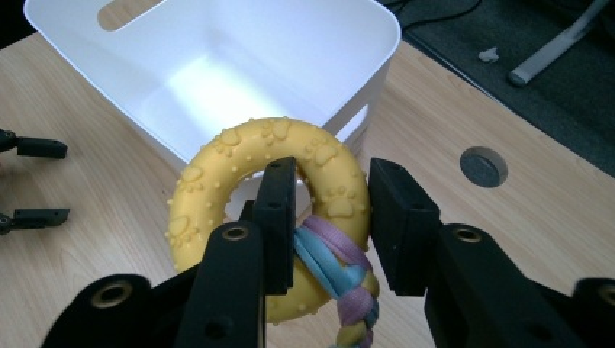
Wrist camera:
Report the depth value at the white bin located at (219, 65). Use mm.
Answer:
About 393 mm
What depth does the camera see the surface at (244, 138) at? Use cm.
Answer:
About 10.5 cm
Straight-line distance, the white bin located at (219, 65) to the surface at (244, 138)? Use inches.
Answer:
About 12.8 in
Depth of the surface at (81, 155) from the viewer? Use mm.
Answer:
About 354 mm
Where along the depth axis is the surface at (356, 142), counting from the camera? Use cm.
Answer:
About 29.4 cm
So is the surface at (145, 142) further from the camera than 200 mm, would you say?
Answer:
Yes
